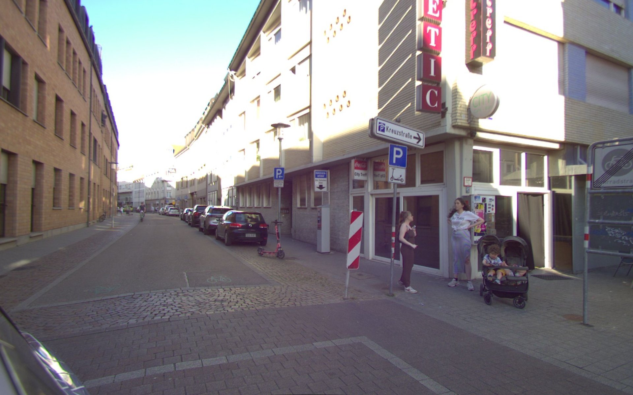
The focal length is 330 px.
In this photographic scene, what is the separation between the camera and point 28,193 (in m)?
13.7

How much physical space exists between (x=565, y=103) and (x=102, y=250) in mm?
14609

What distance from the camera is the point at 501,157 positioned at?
7.84m

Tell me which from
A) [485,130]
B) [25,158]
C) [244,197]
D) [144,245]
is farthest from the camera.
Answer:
[244,197]

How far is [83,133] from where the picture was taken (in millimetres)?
23749

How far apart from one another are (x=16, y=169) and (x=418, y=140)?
49.0 ft

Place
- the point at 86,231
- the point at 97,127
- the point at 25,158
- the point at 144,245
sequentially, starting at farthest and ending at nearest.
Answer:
the point at 97,127
the point at 86,231
the point at 25,158
the point at 144,245

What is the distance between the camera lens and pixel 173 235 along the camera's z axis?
17.0 metres

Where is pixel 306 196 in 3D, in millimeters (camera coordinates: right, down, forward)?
(-239, 14, 15105)

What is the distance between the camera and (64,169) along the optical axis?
61.2 feet

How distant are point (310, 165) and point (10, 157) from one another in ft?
38.0

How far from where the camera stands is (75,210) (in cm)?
2110

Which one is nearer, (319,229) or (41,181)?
(319,229)

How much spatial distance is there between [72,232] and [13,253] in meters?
9.14

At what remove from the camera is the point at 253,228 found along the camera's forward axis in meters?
13.5

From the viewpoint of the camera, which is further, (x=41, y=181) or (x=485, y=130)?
(x=41, y=181)

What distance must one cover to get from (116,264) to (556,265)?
1128cm

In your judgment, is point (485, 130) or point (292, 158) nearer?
point (485, 130)

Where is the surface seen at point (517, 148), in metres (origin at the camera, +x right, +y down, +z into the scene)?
(5.08, -1.15, 8.12)

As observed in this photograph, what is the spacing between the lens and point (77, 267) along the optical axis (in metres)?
8.22

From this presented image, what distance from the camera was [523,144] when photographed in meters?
8.12

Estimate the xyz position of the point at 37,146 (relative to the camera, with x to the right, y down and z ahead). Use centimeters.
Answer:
(-1223, -217, 1468)

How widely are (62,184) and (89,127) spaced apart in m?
8.62
